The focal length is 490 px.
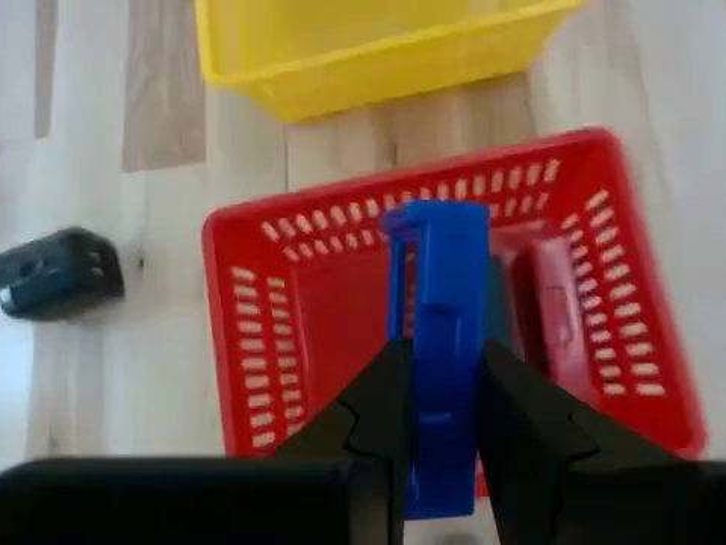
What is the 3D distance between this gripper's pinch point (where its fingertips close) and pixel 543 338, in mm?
88

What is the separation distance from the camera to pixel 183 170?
0.26m

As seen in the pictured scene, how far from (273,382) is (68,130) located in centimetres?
18.8

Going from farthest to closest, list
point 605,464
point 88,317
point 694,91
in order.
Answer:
point 88,317
point 694,91
point 605,464

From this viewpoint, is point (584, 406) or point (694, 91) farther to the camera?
point (694, 91)

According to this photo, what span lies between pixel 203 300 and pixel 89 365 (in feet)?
0.21

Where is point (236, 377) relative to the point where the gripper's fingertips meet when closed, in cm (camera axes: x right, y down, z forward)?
(-6.2, 1.7, 6.7)

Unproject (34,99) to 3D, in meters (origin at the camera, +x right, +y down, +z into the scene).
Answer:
(-0.181, -0.095, 0.283)

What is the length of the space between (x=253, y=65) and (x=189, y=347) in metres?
0.14

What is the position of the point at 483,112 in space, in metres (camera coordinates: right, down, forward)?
(0.058, -0.077, 0.235)

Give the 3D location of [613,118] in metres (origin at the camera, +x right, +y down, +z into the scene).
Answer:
(0.117, -0.072, 0.223)

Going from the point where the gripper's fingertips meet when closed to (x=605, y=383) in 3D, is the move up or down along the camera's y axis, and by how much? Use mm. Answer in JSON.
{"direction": "down", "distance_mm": 25}

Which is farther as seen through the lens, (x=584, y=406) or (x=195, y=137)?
(x=195, y=137)

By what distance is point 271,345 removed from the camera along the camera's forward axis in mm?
204

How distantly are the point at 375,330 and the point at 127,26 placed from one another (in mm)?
221

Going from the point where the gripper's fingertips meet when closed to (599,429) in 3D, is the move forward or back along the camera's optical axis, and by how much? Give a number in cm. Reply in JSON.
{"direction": "back", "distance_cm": 4.4}

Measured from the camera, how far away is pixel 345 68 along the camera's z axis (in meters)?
0.20

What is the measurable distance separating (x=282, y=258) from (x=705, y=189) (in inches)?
7.54

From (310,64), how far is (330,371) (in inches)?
5.05

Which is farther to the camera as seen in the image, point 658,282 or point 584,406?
point 658,282

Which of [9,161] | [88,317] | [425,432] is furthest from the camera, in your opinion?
[9,161]

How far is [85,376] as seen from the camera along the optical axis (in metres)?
0.24

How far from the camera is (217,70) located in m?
0.20

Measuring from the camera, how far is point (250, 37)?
0.24 metres

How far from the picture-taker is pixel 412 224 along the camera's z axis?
101 millimetres

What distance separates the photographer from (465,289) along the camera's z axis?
3.65 inches

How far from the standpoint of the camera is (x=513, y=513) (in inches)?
2.99
